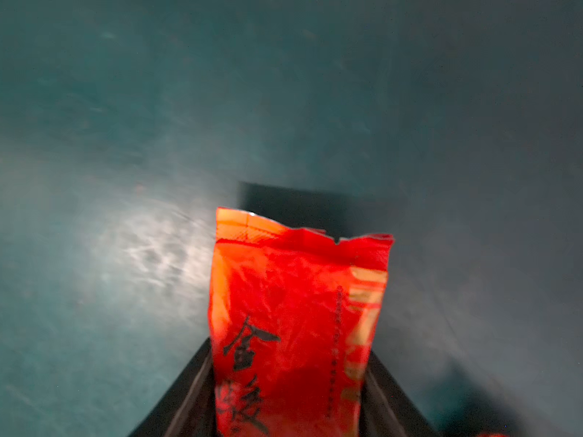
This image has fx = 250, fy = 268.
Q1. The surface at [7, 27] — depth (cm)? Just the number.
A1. 7.7

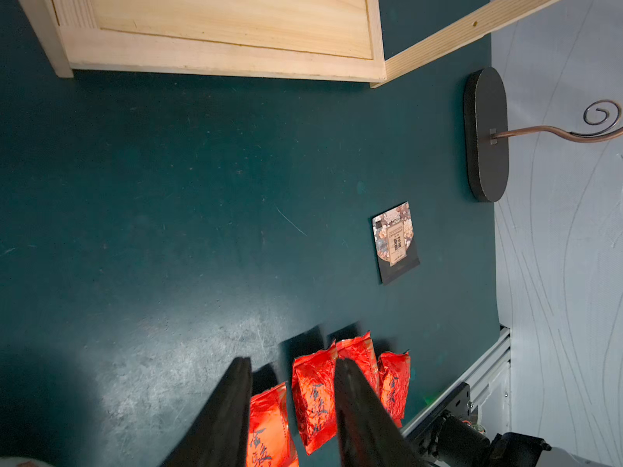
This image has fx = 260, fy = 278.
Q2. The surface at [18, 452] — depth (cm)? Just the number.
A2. 15.4

